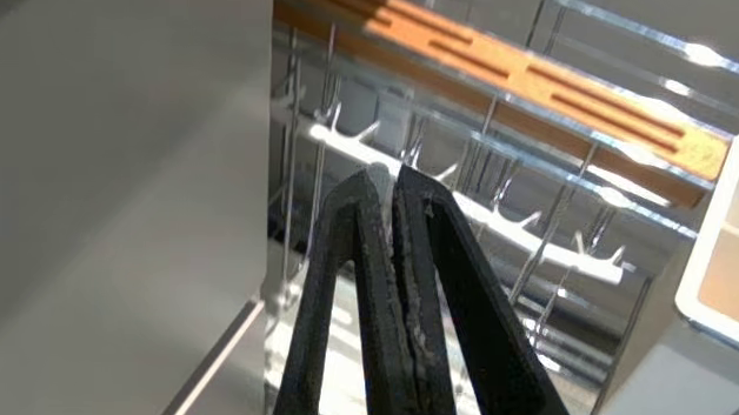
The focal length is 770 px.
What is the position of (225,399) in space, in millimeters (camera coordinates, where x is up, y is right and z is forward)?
(-152, -116, 597)

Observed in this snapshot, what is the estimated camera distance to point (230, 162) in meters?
0.41

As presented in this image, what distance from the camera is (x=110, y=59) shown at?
0.895ft

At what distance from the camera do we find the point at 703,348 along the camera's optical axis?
1.424ft

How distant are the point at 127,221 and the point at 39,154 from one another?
79 mm

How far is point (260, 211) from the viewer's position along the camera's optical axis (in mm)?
488

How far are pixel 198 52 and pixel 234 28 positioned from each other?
0.03m

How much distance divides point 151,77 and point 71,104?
1.84 inches

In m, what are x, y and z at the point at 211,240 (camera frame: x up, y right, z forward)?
(-0.019, -0.092, 0.432)

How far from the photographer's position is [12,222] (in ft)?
0.86

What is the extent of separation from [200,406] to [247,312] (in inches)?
2.97

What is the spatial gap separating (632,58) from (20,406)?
59.0 centimetres

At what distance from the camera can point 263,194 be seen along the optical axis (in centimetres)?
48.0

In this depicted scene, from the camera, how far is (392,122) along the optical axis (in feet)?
1.94

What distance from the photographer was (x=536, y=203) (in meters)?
0.60

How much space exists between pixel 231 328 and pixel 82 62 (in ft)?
1.04

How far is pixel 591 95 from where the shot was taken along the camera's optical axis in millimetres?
535

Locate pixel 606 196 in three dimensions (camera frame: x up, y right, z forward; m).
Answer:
(0.007, 0.163, 0.546)
